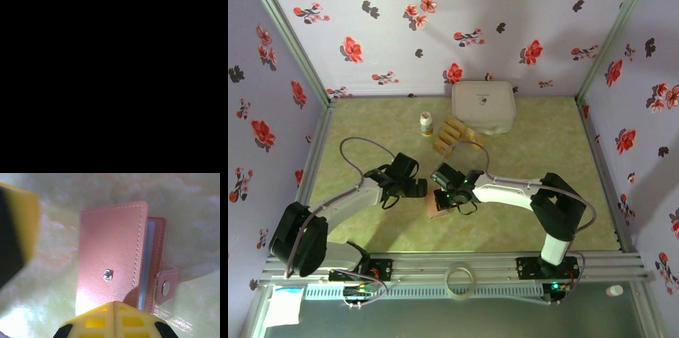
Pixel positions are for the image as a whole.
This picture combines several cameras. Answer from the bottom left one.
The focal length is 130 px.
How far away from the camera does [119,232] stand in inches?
3.80

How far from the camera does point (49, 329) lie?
0.18 meters

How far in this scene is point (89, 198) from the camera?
0.14 metres

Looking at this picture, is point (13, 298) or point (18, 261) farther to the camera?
point (13, 298)

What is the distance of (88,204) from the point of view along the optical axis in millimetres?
138

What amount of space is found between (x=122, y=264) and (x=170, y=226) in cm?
5.8

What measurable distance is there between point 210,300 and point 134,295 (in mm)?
73

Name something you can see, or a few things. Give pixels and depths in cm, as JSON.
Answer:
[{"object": "card holder", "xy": [110, 266], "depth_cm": 10.2}]

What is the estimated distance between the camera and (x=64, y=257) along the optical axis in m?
0.16

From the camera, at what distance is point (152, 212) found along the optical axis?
119mm

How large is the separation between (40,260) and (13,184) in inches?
4.03

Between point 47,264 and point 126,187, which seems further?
point 47,264

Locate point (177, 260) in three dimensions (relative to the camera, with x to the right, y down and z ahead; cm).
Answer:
(5.9, 0.4, 11.7)

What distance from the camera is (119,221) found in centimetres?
9.7

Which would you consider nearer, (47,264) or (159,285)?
(159,285)

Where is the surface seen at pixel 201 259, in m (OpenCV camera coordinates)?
(0.076, 0.003, 0.112)

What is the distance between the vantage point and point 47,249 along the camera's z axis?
0.531 ft

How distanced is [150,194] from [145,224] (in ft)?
0.16
